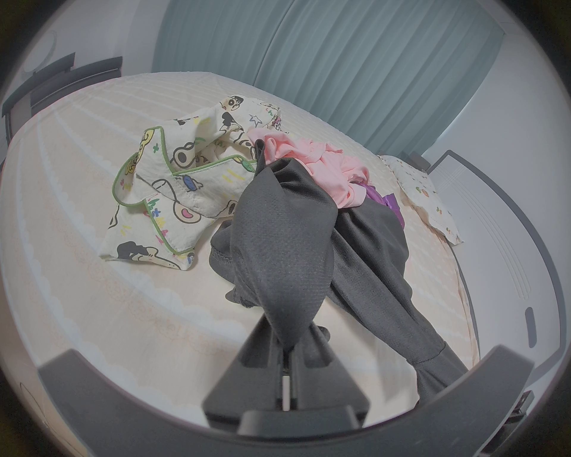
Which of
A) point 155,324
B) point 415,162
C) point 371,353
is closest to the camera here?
point 155,324

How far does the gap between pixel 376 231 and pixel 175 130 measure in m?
0.21

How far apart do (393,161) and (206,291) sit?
3.894 feet

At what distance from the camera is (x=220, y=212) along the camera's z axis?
0.15 meters

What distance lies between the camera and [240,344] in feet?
0.34

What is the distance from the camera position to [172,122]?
0.10 metres

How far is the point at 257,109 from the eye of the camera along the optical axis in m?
0.21

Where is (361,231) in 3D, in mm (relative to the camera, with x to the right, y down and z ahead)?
(82, 3, 156)

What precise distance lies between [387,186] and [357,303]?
633 millimetres

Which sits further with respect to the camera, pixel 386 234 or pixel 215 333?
pixel 386 234

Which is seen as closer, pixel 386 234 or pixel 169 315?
pixel 169 315

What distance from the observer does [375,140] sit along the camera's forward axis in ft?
4.00

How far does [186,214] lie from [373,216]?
0.20 metres

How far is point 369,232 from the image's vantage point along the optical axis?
0.15 meters

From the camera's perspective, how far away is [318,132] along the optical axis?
598 mm

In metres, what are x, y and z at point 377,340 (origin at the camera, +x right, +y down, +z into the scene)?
(0.118, 0.144, 0.151)

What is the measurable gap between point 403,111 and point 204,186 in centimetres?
169.5

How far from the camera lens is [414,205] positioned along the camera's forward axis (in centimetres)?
52.9

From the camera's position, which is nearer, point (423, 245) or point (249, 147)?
point (249, 147)

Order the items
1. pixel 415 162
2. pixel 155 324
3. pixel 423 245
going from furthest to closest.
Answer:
pixel 415 162, pixel 423 245, pixel 155 324

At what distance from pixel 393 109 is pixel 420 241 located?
131.5 cm

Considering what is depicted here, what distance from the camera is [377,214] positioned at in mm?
171

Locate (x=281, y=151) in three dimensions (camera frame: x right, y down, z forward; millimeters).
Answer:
(-4, -91, 171)
